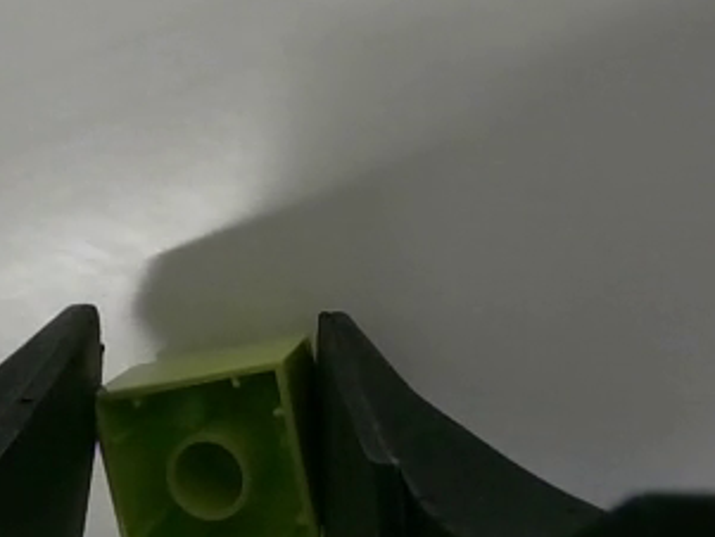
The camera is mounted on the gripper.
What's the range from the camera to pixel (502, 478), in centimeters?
8.5 centimeters.
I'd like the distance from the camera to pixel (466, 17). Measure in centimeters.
14.1 centimeters.
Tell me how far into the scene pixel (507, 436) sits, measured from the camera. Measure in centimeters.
15.4 centimeters.
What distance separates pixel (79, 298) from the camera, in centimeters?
15.9 centimeters.
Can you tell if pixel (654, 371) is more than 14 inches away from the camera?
Nope.
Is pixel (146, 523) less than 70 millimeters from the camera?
Nope.
